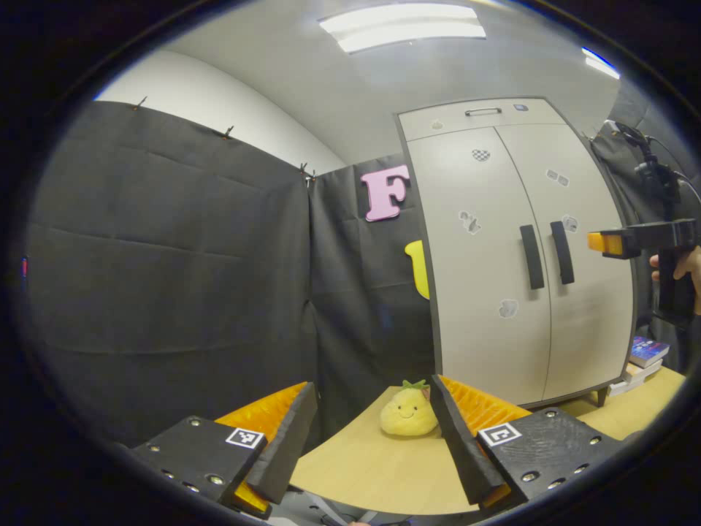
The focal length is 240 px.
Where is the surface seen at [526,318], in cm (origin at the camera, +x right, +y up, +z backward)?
(36.6, -13.3, -37.6)

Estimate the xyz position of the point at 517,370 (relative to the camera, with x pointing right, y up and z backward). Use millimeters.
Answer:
(360, -269, -363)

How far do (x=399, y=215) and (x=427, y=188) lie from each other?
0.586 metres

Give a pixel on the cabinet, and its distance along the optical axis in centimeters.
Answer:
(525, 256), 39.3 centimeters

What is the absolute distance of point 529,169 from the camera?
0.390m

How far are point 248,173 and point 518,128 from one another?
3.635ft

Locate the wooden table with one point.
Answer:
[371, 467]

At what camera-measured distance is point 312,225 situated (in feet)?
4.229

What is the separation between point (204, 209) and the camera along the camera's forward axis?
76.2cm

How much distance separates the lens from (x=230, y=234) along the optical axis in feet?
2.832

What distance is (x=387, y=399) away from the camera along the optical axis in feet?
2.695

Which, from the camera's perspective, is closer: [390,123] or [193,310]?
[193,310]

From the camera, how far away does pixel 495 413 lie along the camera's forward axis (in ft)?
0.243

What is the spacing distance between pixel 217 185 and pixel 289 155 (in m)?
1.194

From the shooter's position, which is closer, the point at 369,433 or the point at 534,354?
the point at 534,354

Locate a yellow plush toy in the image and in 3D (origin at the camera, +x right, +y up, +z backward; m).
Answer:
(407, 413), at (0.156, -0.496, -0.533)

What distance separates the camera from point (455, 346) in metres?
0.452

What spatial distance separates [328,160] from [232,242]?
2.035m

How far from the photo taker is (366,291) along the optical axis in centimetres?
112.1
